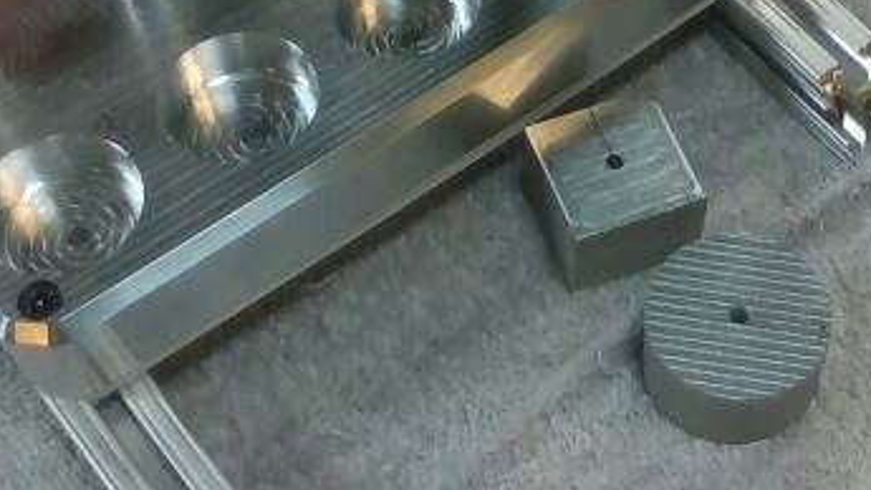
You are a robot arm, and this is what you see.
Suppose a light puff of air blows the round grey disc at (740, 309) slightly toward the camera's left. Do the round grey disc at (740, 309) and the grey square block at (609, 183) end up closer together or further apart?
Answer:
Closer together.
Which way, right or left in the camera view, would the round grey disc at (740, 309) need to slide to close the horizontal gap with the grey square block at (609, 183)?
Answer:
Left.
